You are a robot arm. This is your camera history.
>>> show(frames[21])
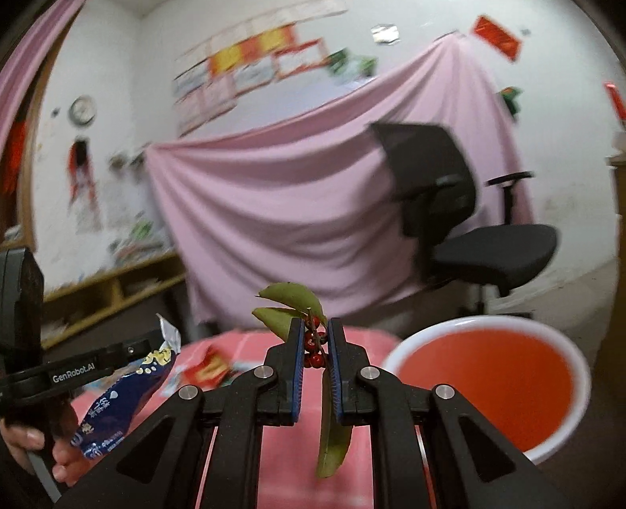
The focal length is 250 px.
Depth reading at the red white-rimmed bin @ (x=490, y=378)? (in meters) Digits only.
0.272
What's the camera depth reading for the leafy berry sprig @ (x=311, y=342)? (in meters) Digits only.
0.114
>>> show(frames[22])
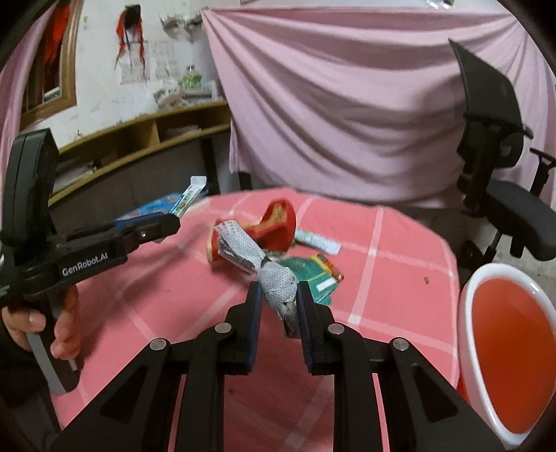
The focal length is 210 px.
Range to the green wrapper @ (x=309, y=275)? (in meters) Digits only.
0.172
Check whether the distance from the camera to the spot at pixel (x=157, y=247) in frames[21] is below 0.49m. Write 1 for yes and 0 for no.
0
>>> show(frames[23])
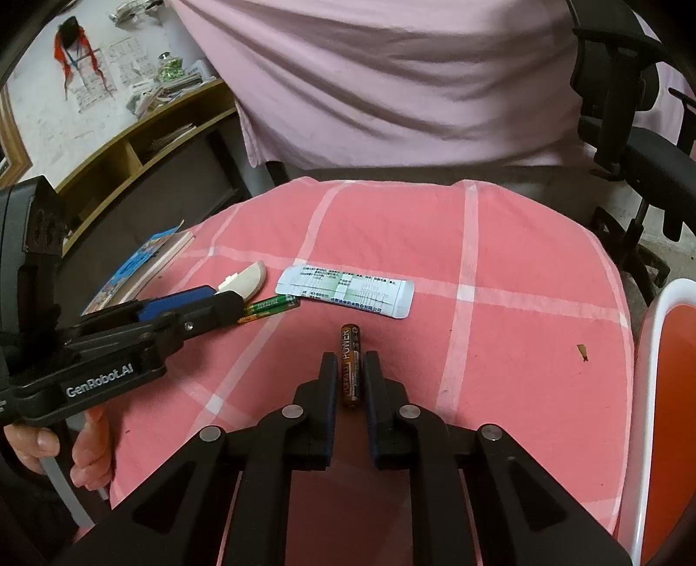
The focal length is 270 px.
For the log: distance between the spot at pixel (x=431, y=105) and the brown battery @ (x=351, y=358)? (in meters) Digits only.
0.811
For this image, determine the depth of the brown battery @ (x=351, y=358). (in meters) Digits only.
0.116
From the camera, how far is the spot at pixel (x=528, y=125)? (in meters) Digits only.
0.543
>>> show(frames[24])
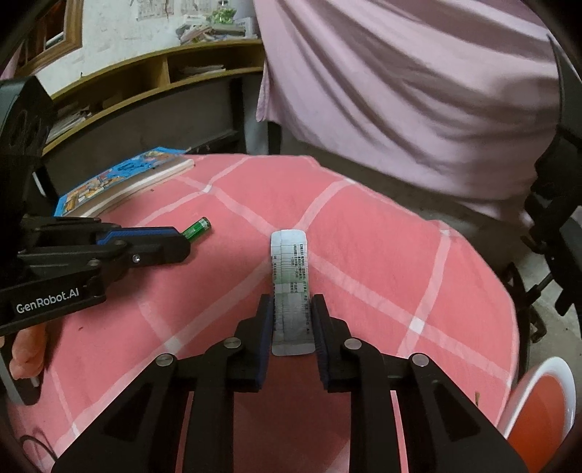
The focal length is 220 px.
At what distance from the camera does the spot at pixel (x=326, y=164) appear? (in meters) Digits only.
1.040
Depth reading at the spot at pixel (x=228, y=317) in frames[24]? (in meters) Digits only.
0.120
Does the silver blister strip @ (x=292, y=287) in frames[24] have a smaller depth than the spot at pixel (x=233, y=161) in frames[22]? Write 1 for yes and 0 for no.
1
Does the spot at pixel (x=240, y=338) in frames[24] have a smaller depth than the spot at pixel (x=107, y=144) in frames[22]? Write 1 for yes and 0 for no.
1
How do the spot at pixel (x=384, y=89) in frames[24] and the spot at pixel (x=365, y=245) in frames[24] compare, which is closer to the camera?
spot at pixel (x=365, y=245) in frames[24]
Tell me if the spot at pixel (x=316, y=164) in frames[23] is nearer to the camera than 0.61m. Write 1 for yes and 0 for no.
0
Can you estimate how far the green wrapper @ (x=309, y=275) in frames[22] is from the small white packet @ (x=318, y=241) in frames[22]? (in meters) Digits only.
0.080
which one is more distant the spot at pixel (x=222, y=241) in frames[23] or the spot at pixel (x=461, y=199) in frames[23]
spot at pixel (x=222, y=241) in frames[23]
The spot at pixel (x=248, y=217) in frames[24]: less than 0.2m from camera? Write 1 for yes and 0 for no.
1
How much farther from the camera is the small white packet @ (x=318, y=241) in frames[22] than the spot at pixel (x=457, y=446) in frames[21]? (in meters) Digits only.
0.204
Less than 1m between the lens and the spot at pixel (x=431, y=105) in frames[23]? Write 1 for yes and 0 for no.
1
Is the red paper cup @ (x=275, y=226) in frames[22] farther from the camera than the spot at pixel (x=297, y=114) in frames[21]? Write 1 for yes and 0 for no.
0
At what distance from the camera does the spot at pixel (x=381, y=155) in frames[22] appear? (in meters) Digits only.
0.810
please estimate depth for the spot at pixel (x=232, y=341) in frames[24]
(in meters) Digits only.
0.078
